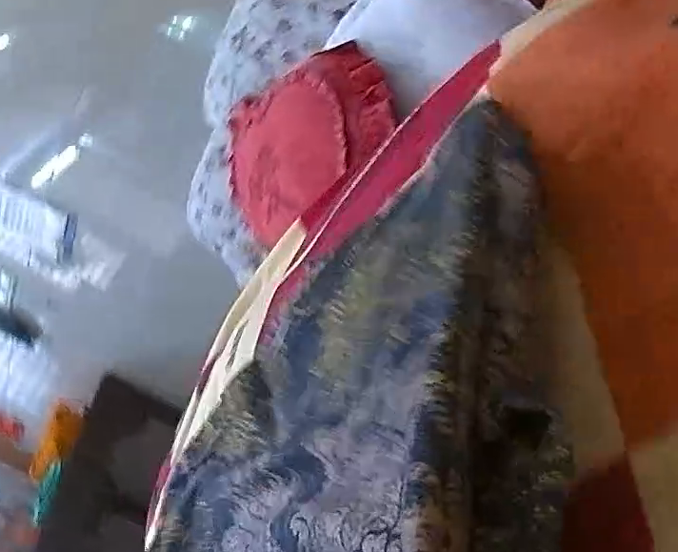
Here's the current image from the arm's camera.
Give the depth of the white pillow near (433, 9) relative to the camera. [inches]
29.6 in
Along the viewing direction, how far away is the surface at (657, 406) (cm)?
15.9 cm
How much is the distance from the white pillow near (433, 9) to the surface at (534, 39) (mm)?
497 mm
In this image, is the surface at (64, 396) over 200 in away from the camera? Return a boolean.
false
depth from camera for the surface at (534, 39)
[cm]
31.2 cm
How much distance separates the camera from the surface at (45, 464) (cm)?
187.6 cm
